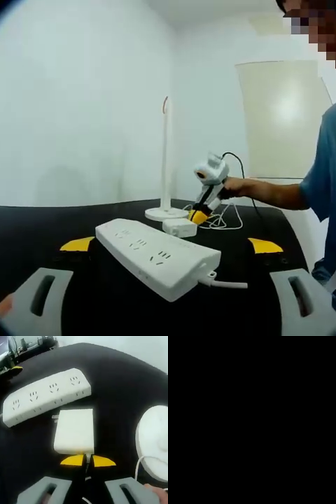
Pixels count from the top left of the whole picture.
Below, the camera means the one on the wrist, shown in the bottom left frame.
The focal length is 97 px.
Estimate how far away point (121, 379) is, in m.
0.241
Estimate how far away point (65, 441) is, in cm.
11.8
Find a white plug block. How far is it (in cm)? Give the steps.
Location: (74, 430)
Edges: (55, 431), (93, 431)
Span in pixels = 93 - 55 = 38 px
Real span: about 5.2 cm
Distance from the camera = focal length * real span / span in pixels = 97 * 5.2 / 38 = 13.3 cm
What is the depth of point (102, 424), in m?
0.156
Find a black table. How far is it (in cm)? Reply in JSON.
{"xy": [133, 383], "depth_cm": 22.9}
